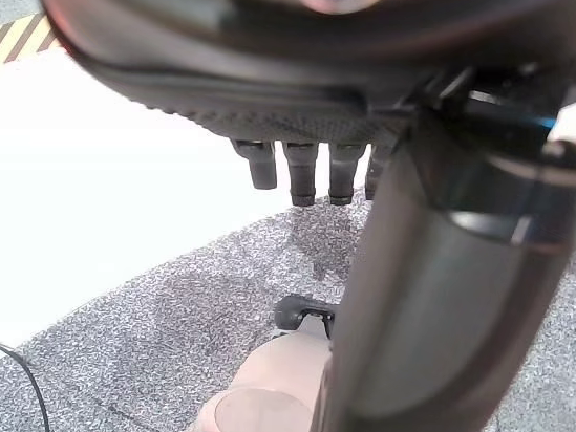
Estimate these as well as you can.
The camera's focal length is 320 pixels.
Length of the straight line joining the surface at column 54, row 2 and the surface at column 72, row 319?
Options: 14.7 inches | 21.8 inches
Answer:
21.8 inches
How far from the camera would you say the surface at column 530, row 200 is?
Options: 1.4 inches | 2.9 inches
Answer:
2.9 inches
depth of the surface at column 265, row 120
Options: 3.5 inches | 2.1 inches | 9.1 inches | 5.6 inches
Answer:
3.5 inches
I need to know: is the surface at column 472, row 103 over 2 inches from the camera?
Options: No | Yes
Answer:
Yes
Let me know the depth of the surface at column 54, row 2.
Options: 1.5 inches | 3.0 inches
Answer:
3.0 inches
